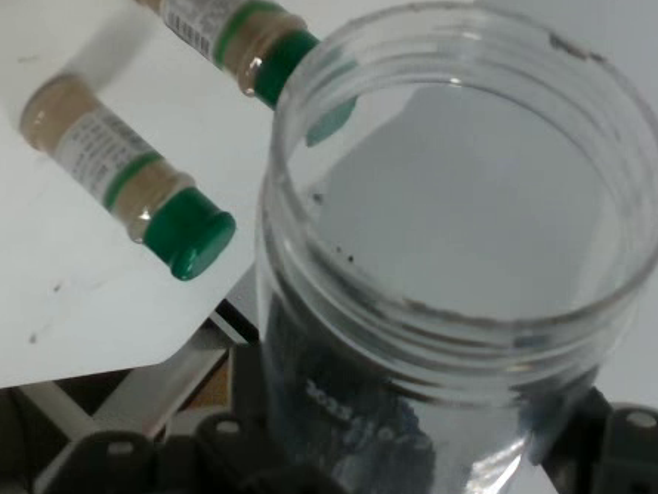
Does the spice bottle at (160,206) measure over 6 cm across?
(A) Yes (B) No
B
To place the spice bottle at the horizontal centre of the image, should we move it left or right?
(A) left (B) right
B
